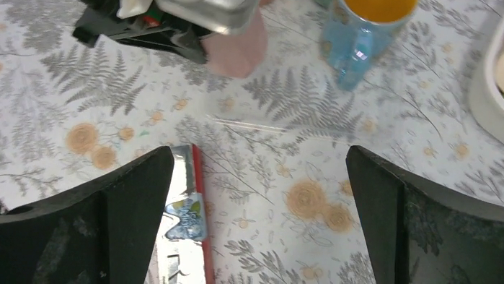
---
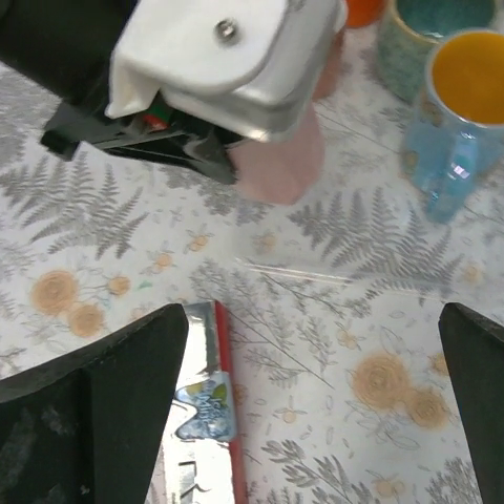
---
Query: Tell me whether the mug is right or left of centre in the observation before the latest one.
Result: right
